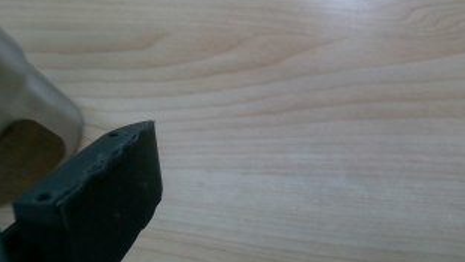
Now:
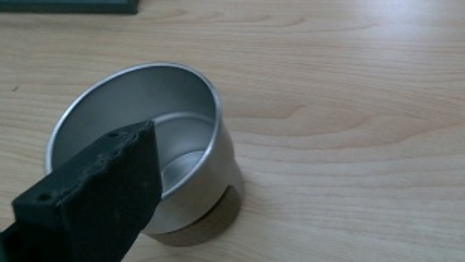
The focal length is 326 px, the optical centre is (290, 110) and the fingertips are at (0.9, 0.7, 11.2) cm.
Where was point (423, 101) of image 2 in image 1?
[310, 16]
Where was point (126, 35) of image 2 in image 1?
out of view
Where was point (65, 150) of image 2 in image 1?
out of view
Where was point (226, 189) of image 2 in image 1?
[17, 122]
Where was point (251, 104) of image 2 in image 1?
[105, 37]
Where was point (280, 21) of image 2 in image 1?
out of view
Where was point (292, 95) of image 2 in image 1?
[156, 23]
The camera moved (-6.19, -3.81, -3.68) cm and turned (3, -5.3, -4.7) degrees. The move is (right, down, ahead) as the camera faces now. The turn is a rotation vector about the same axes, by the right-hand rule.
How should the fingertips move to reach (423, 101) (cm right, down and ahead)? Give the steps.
In image 1: (310, 16)
Lens distortion: small
With the camera's turn undone = (310, 16) rotated by (-3, 5.3, 4.7) degrees = (347, 36)
Disparity in x = 347 - 423 = -76 px
Pixels from centre = 347 - 290 = 57 px
Depth = (focal length × move right - pixels from centre × move ahead) / disparity = (326 × (-6.19) - 57 × (-3.68)) / (-76) = (-2017.94 - (-209.76)) / (-76) = -1808.18 / (-76) = 23.8 cm
Right of the camera = (x - centre x) × depth / focal length = (423 - 290) × 23.8 / 326 = 9.7 cm
Down from the camera = (y - centre y) × depth / focal length = (101 - 110) × 23.8 / 326 = -0.7 cm
From the fingertips = (right, down, depth) - fingertips = (9.7, -0.7, 23.8) - (0.9, 0.7, 11.2) = (8.8, -1.4, 12.6) cm
Would closing now pinch that exact spot? no
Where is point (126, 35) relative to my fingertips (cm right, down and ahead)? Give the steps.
In image 1: out of view, so can't triangulate
Estimated depth ≈ 30.9 cm
Right of the camera ≈ -15.7 cm
Down from the camera ≈ -7.2 cm
From the fingertips = (right, down, depth) - fingertips = (-15.7, -7.2, 30.9) - (0.9, 0.7, 11.2) = (-16.6, -7.9, 19.7) cm
Would closing now pinch that exact spot? no
